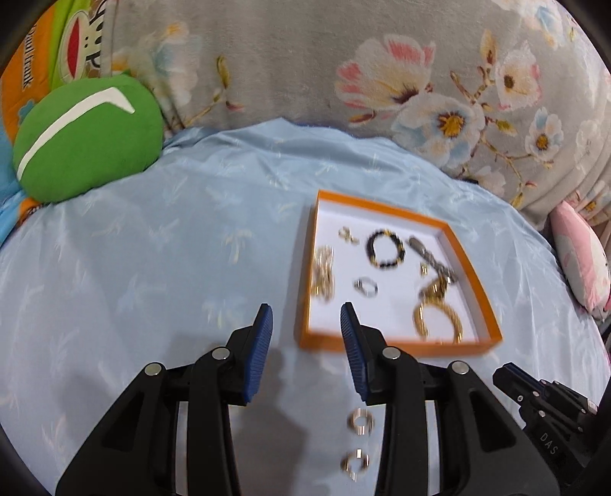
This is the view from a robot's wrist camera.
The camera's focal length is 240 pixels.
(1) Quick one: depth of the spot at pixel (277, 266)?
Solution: ~0.232 meters
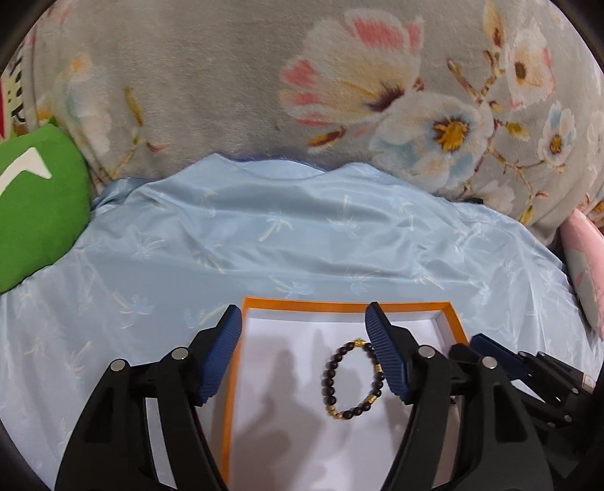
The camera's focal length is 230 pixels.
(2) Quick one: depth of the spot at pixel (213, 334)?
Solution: ~0.094 meters
